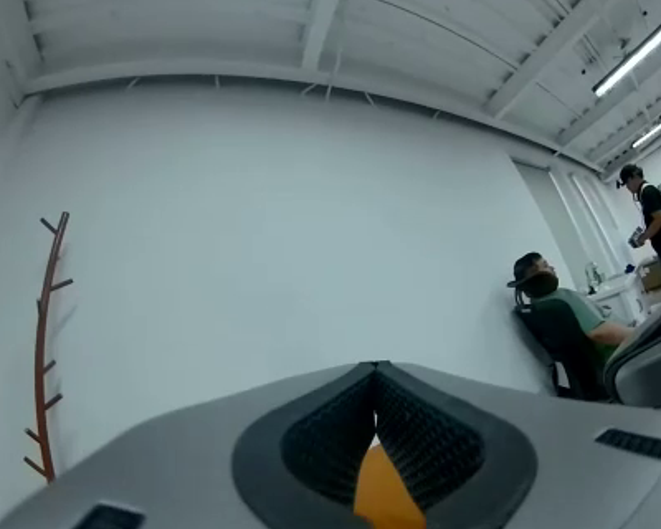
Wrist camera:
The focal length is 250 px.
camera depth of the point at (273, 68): 1.26 m
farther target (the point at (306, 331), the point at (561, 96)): the point at (561, 96)
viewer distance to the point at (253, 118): 1.31 m
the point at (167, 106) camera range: 1.19 m
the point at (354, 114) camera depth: 1.54 m
